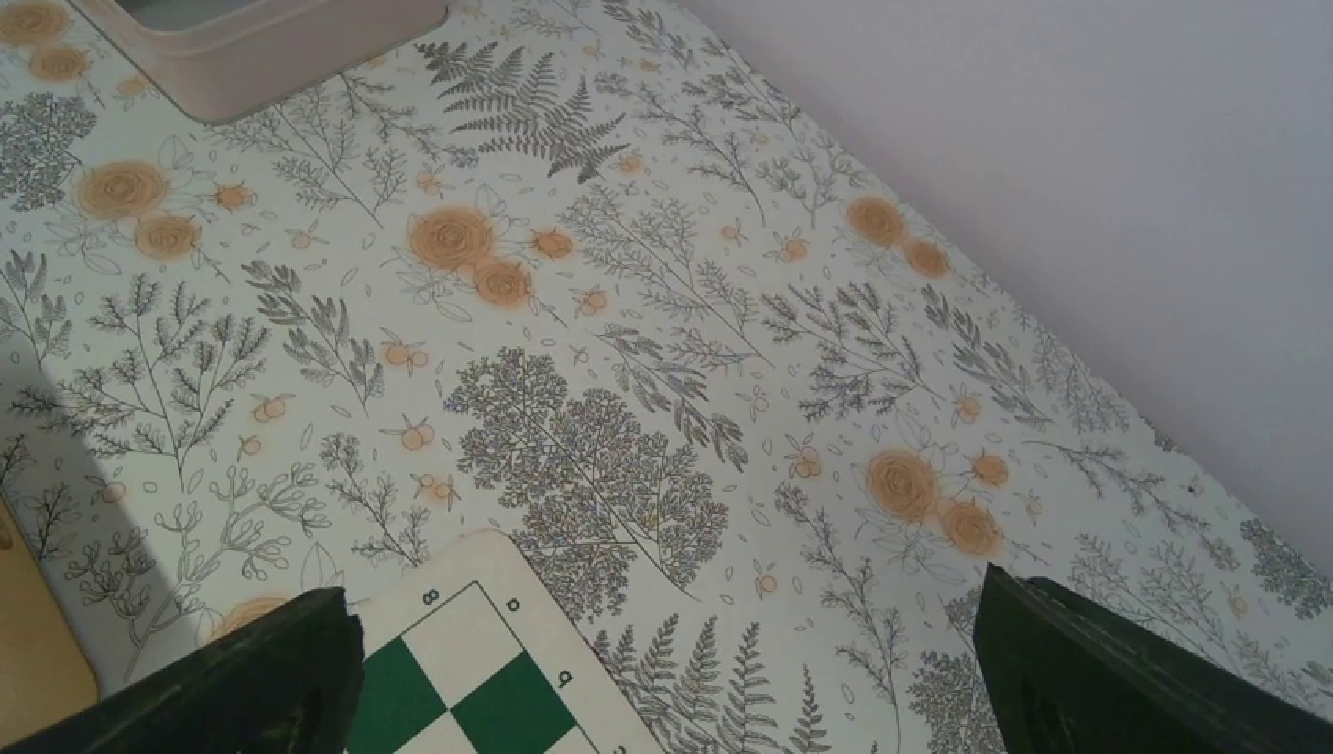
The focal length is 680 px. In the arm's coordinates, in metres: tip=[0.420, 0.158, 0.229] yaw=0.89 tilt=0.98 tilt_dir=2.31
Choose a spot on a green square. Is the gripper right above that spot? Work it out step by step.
Green square: pixel (511, 715)
Going straight down, the gripper lands at: (577, 717)
Offset right in the image ≈ -0.027 m
Offset up in the image ≈ 0.000 m
Image right, in the arm's axes = (cos(yaw), sin(yaw)) = (cos(0.89), sin(0.89)) = (0.629, 0.777)
Image up, in the arm's axes = (-sin(yaw), cos(yaw)) = (-0.777, 0.629)
Move = offset right · image right + offset up · image up = -0.027 · (0.629, 0.777) + 0.000 · (-0.777, 0.629) = (-0.017, -0.021) m
New position = tip + move = (0.420, 0.158) + (-0.017, -0.021) = (0.403, 0.137) m
Length of the move = √((-0.017)² + (-0.021)²) = 0.027 m
Lined up (within 0.02 m)? 0.027 ≥ 0.02, so no
